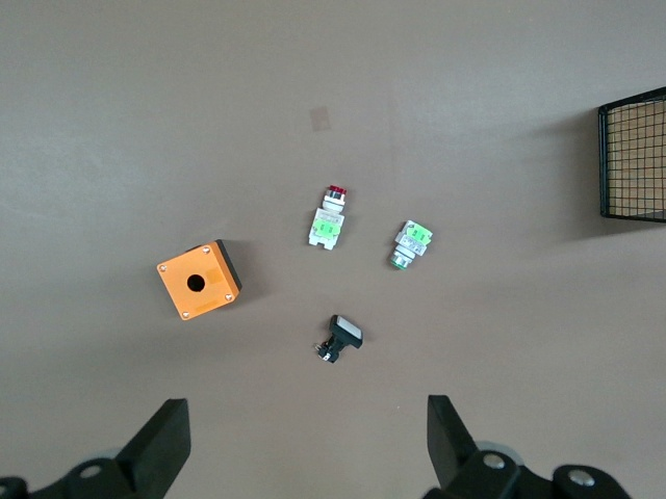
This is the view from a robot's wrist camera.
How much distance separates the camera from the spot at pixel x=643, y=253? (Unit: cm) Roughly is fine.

The spot at pixel x=643, y=253 sits about 59 cm away.

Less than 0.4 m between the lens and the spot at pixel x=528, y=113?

no

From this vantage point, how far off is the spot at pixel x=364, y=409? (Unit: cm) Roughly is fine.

That's 60 cm.

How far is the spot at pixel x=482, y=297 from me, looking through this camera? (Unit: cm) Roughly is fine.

Around 59 cm.

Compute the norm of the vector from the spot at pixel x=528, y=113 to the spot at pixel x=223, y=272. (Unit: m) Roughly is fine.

My estimate is 0.46 m.

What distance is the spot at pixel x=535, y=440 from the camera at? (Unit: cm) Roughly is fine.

Approximately 63 cm.

